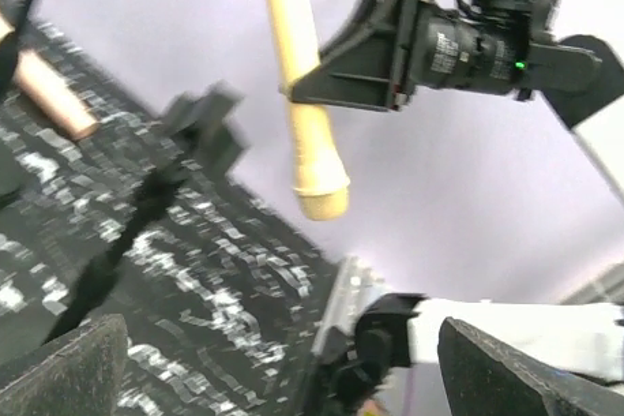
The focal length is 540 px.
Q1. Could you work out how far sideways the hand needs to shift to line up with the yellow microphone at (320, 183) in centimetres? A rough figure will do. Positive means left.
A1. -3

Q2. What depth would a depth sensor at the camera report for the yellow microphone at (320, 183) in centimetres? A rough figure will do.
A2. 46

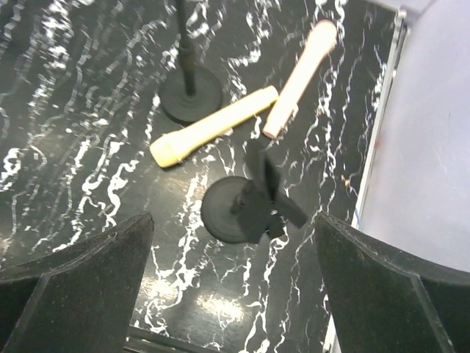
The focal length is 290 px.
Q3. Could you work out how far sideways the hand needs to shift to line up with the stand at (189, 93) in centimetres? A rough figure will do. Use signs: + is left.
A3. 8

Q4. What depth would a depth sensor at the camera report for the stand at (189, 93) in centimetres? A rough figure will do.
A4. 48

